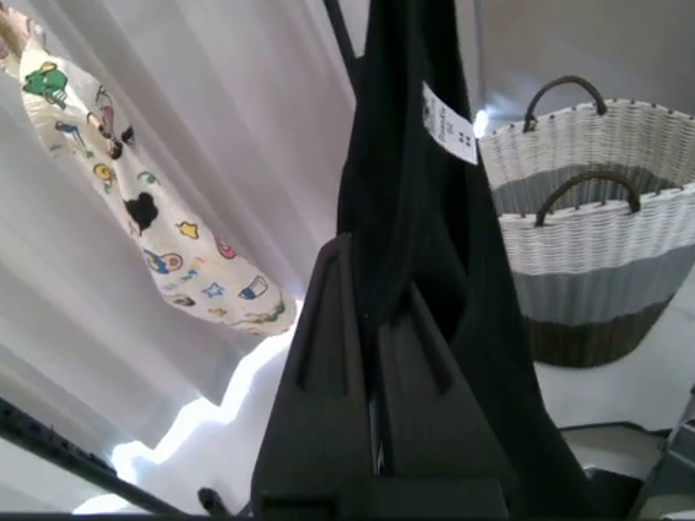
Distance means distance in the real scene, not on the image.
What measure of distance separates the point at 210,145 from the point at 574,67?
43.72 inches

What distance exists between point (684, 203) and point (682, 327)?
0.424m

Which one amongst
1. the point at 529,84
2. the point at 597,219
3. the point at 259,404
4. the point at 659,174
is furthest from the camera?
the point at 529,84

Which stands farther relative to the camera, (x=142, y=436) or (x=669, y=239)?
(x=142, y=436)

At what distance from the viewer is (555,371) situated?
1.057 meters

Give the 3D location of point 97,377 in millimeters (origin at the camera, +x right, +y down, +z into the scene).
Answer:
(-641, 300, 1154)

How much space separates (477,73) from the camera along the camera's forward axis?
5.454 ft

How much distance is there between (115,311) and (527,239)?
96.0 cm

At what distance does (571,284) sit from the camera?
2.781ft

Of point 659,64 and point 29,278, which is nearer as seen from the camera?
point 29,278

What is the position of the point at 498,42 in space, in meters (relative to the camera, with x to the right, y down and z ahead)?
(0.501, -0.727, 1.605)

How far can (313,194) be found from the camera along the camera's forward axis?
1439 millimetres

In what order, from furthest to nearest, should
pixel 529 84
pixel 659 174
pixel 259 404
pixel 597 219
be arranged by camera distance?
pixel 529 84 > pixel 259 404 > pixel 659 174 > pixel 597 219

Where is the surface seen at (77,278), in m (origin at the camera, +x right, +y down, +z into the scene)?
(-0.632, 0.043, 1.050)

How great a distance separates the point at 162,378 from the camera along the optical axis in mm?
1287

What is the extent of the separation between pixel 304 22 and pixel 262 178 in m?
0.419

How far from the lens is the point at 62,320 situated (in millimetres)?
1055

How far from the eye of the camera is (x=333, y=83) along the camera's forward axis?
133.9 cm

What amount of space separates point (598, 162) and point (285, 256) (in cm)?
85.8

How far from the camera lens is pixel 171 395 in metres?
1.296

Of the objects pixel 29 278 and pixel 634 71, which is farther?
pixel 634 71

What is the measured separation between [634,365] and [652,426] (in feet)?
0.421

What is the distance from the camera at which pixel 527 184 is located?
1024mm
